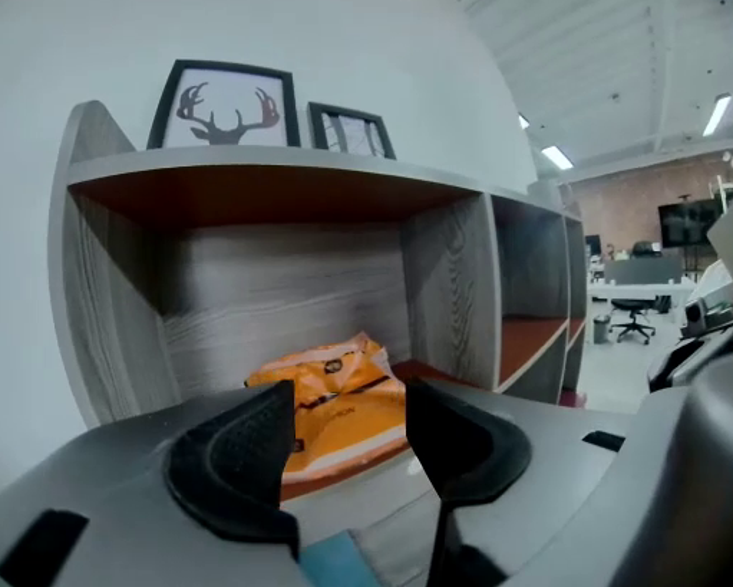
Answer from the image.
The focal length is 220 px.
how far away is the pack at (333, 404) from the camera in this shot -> 0.134 m
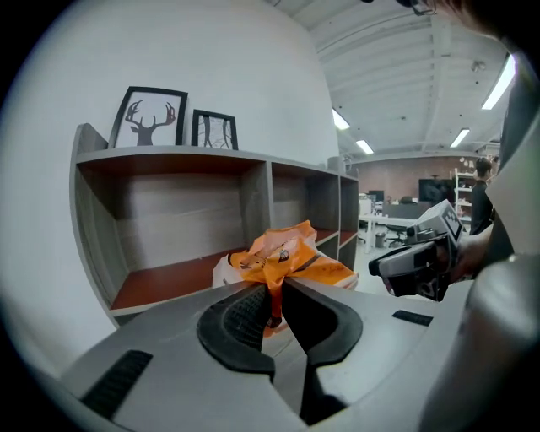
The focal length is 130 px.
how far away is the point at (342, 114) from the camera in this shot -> 1.946 m
